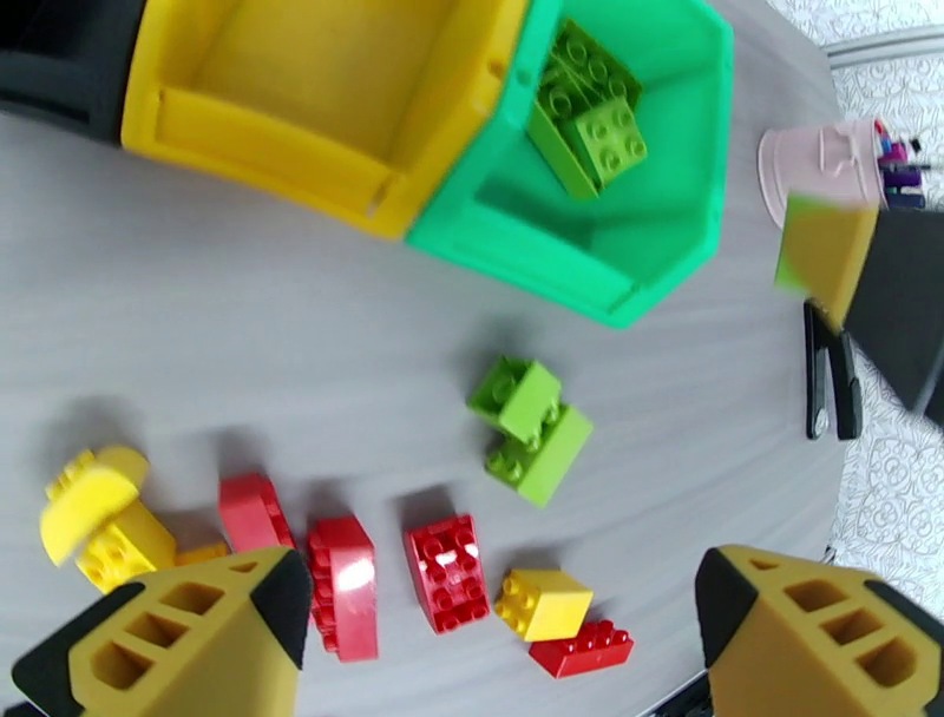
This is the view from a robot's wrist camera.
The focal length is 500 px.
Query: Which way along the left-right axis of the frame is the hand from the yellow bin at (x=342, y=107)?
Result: right
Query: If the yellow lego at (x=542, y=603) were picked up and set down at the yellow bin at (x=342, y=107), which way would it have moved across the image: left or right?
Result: left
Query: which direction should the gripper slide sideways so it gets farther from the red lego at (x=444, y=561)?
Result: right
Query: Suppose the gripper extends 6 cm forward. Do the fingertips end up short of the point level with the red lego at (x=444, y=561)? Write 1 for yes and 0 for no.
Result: 1
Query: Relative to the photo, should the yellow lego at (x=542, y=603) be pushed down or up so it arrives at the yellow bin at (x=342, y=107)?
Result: up
